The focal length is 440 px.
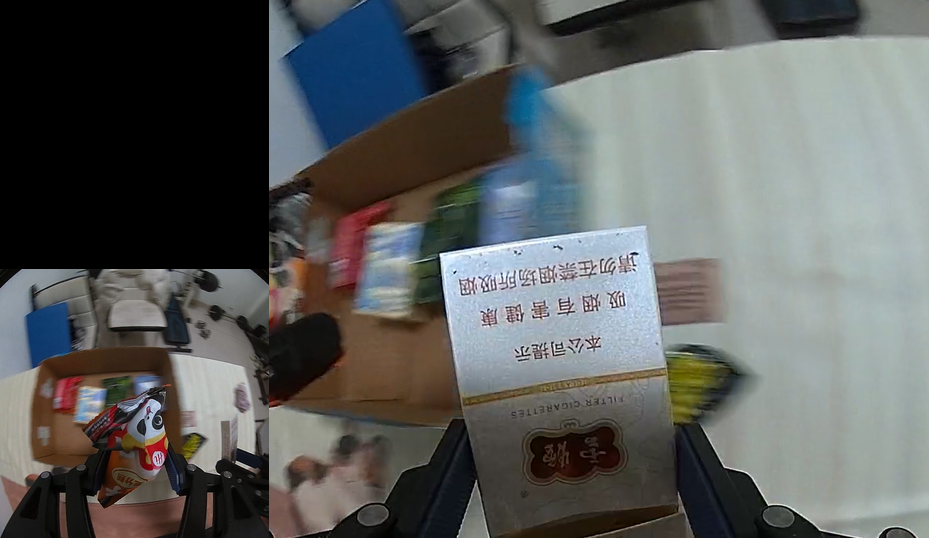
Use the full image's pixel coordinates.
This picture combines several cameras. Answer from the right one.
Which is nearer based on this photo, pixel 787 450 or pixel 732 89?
pixel 787 450

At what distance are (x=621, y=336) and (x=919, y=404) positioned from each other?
265 mm

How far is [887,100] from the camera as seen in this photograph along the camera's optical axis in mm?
285

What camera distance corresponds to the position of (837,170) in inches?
11.52

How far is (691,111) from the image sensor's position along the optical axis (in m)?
0.346

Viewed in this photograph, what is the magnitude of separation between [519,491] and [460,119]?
1.077 feet

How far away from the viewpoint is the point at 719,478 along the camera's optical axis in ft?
0.291

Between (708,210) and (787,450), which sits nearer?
(787,450)

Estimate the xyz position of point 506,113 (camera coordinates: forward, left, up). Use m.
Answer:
(0.350, 0.077, 0.134)

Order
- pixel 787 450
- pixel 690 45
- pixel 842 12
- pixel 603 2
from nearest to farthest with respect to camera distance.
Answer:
pixel 787 450 < pixel 603 2 < pixel 842 12 < pixel 690 45

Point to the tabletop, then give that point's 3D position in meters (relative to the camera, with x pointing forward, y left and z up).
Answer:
[861,263], at (0.274, -0.190, 0.009)

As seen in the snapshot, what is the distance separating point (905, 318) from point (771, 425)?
12.6 cm

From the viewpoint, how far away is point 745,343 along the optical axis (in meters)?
0.294

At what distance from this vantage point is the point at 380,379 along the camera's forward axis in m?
0.402

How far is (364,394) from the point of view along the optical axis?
0.408m

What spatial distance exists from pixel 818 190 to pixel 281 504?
0.790 meters

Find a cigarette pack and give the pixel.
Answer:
(557, 363)

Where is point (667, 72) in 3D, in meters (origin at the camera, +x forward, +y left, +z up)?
(0.363, -0.062, 0.179)

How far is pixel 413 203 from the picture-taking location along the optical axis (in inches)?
17.10
